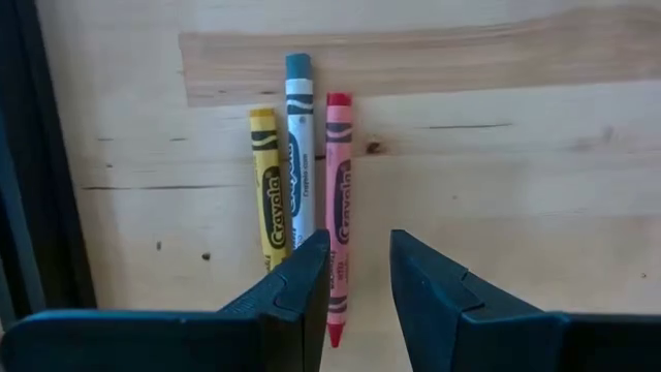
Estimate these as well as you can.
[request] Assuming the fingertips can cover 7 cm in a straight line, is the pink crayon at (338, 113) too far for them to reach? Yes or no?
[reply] No.
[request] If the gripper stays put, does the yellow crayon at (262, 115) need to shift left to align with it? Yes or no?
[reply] No.
